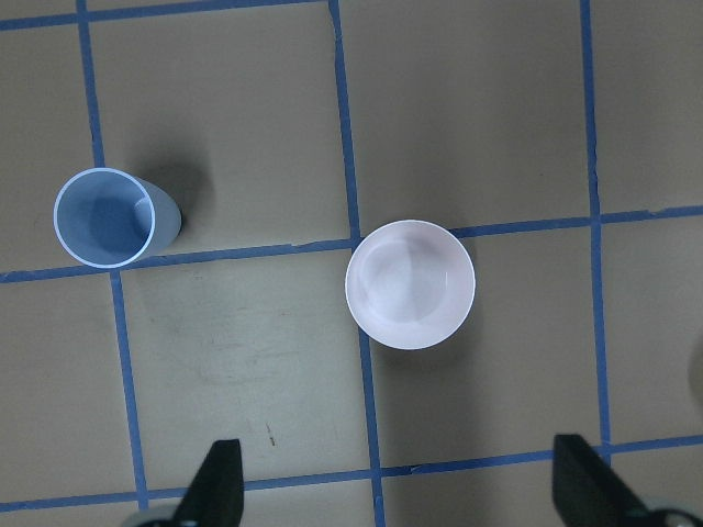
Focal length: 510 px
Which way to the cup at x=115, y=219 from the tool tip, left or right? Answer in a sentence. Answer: It's left for the cup at x=115, y=219.
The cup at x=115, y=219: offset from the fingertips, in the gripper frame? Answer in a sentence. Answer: Move the gripper 0.240 m to the left, 0.065 m up and 0.328 m forward.
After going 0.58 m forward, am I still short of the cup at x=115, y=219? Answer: No.
